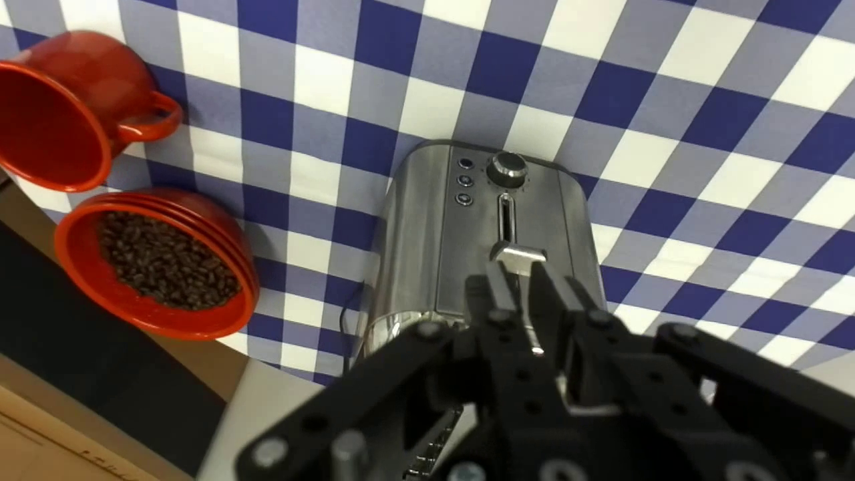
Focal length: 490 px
1. Looking from the bottom of the picture upward, is the lever seen later than the round knob?
no
2. Discarding the one that sits lower in the picture, which of the round knob or the lever is kept?
the round knob
